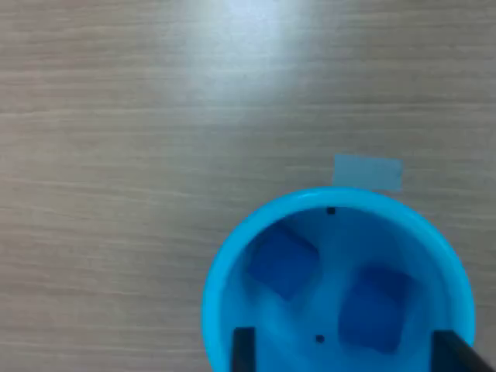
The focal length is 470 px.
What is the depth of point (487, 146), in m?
0.23
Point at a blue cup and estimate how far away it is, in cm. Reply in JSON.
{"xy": [343, 280], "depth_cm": 24.5}
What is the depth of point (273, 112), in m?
0.25
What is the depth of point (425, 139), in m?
0.24
